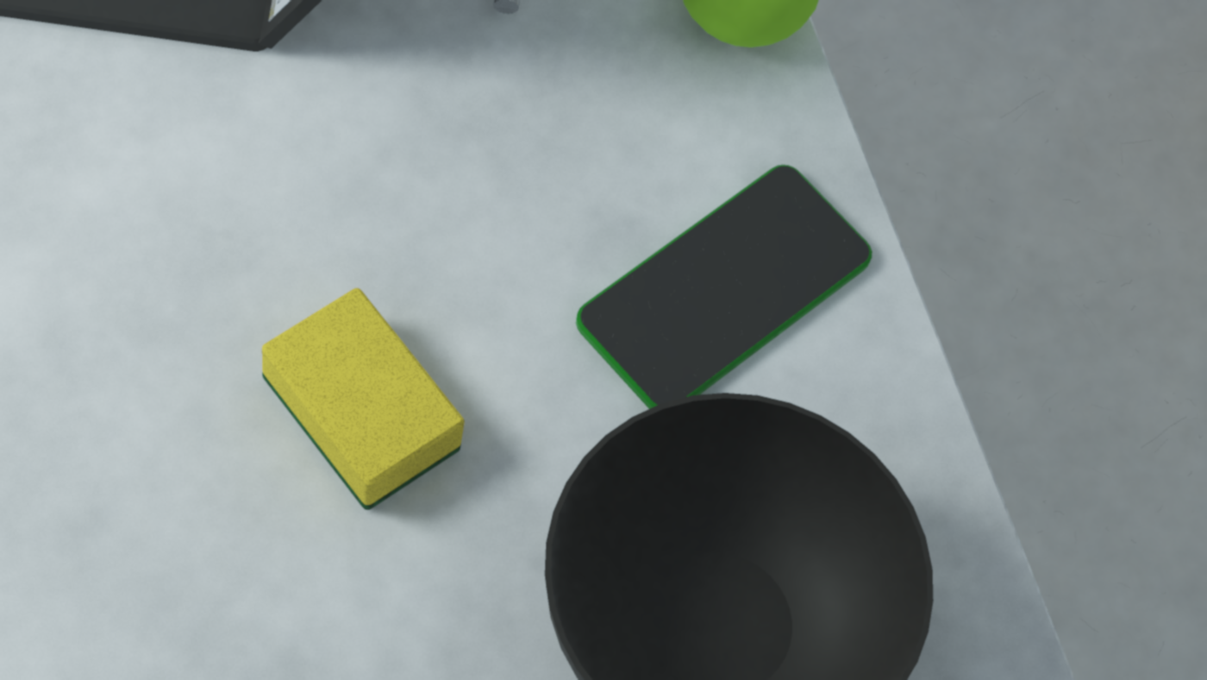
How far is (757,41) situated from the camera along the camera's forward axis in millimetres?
1437

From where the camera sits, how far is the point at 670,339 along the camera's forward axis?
137.7 centimetres

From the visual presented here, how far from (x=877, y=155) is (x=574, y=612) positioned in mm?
1204

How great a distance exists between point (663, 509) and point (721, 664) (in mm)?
84

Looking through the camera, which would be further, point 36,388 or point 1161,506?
point 1161,506

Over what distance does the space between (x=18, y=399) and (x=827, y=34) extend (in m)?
1.287

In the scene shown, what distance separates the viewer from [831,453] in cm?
130.3

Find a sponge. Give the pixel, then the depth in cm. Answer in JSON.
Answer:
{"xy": [362, 398], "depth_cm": 131.2}

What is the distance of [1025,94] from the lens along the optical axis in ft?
8.077

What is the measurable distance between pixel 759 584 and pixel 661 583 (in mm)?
50

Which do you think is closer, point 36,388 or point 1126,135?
point 36,388

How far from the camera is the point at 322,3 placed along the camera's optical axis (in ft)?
4.770

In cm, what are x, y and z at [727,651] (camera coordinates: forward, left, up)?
(130.8, -6.2, -15.6)

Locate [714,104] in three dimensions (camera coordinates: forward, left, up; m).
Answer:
(1.453, -0.062, 0.131)

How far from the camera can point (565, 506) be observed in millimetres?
1264

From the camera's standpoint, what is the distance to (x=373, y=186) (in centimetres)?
140.6

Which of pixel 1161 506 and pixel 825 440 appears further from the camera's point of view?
pixel 1161 506

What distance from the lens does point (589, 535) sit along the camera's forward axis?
51.11 inches
